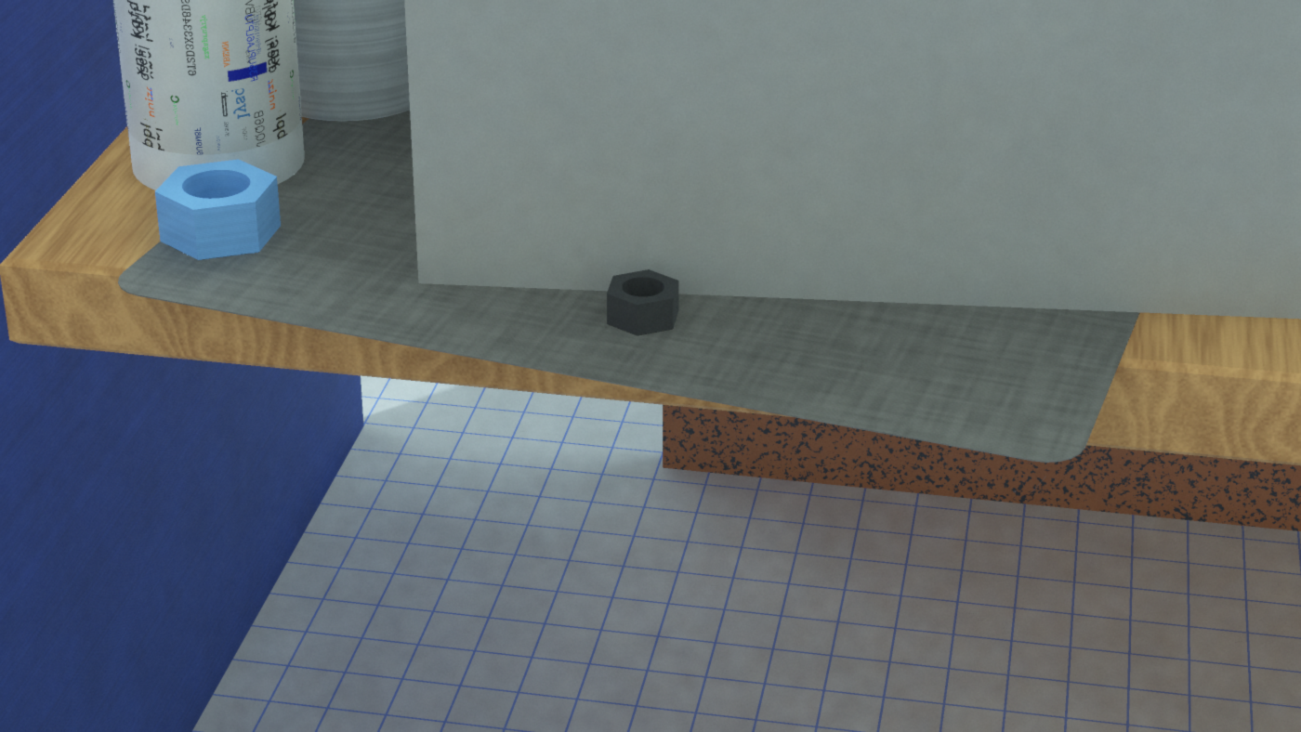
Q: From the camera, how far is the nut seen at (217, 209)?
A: 731 mm.
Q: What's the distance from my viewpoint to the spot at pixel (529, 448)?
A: 2189 mm.
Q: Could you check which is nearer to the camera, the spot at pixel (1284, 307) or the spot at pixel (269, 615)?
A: The spot at pixel (1284, 307).
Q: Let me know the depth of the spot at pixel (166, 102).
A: 761 mm.
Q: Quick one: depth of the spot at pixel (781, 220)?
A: 704 mm.
